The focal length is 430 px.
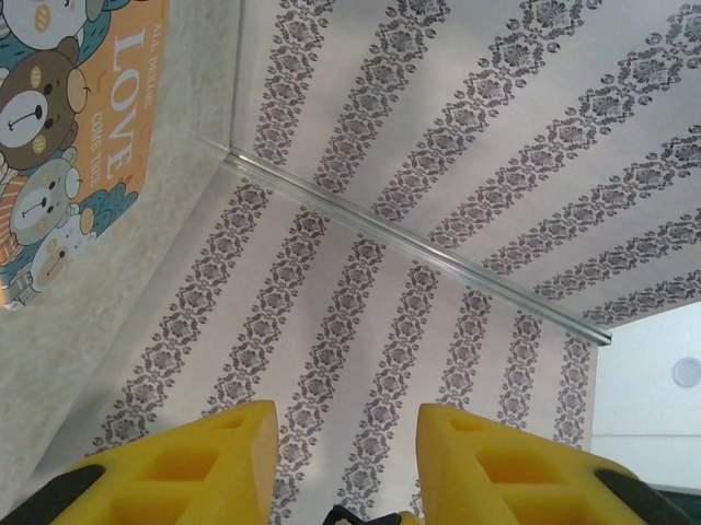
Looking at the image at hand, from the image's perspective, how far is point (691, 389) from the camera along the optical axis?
1.550 metres

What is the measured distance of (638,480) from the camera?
0.201 feet

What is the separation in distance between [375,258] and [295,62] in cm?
42.1

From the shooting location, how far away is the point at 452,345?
2.958ft

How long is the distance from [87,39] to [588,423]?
107.8cm

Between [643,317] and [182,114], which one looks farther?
[643,317]

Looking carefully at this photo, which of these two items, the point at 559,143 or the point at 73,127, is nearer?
the point at 73,127

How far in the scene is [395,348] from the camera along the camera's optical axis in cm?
86.5

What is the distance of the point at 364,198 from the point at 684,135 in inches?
20.46

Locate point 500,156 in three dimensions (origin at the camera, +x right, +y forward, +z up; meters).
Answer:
(0.246, 0.673, 0.171)

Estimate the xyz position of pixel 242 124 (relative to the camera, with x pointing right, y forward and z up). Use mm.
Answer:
(-189, 810, 268)

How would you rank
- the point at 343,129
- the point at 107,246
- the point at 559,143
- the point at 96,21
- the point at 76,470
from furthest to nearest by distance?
the point at 343,129, the point at 559,143, the point at 107,246, the point at 96,21, the point at 76,470

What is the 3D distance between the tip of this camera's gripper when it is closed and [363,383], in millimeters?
754

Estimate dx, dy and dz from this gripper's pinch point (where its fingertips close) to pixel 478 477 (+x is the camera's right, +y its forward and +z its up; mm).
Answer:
(19, -32, 4)

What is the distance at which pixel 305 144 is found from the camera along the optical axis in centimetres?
80.6

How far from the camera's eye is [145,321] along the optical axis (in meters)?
0.748

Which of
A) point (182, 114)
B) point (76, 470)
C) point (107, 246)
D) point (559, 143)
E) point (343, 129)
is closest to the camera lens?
point (76, 470)

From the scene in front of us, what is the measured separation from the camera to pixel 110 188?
261 mm

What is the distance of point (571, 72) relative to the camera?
523mm

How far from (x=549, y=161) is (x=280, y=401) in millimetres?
596

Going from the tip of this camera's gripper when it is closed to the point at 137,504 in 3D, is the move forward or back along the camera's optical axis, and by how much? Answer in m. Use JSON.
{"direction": "back", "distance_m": 0.035}

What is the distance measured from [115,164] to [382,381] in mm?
680

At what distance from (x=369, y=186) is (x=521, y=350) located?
0.492 m

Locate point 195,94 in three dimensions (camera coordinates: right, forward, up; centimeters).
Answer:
(-18.3, 53.1, 21.3)

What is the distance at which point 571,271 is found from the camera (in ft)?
2.811

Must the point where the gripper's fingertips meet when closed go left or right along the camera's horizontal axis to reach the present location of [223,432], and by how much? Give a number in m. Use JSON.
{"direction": "left", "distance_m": 0.022}

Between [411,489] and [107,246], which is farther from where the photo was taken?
[411,489]
